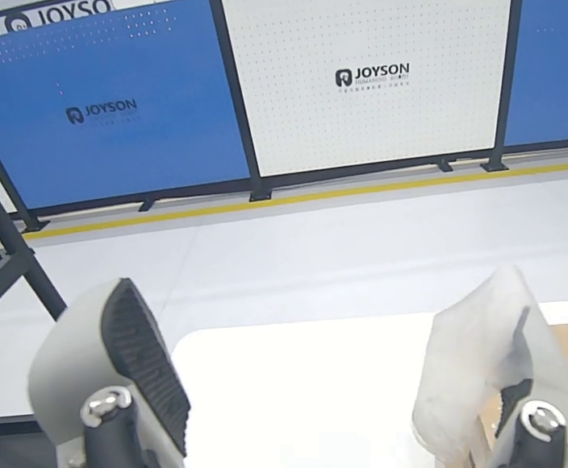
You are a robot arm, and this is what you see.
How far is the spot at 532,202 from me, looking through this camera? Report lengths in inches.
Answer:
75.9
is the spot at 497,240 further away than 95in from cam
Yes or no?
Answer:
no
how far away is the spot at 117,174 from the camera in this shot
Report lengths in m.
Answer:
2.519
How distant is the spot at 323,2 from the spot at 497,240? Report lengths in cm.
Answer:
144.9
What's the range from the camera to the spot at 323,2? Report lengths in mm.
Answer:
2038
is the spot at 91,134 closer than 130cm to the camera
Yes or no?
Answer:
no
